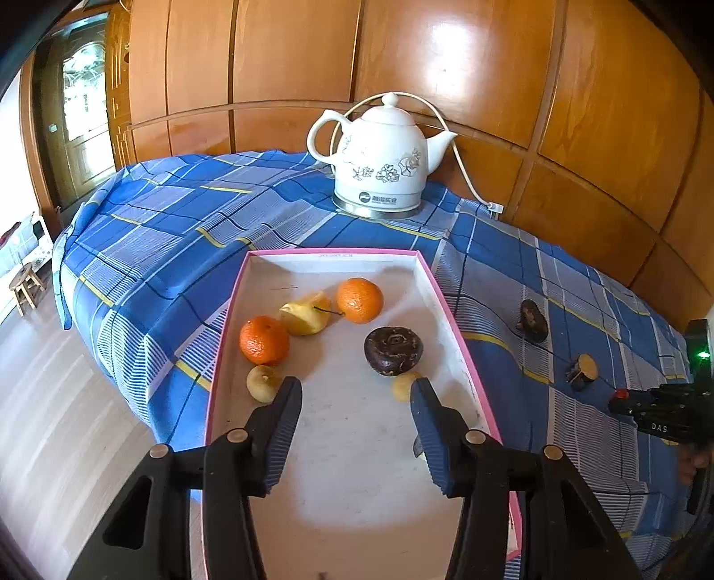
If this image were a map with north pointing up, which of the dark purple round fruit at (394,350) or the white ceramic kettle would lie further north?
the white ceramic kettle
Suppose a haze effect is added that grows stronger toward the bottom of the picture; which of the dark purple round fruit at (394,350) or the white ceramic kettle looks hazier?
the dark purple round fruit
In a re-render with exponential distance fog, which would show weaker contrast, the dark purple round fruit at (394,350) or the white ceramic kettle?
the white ceramic kettle
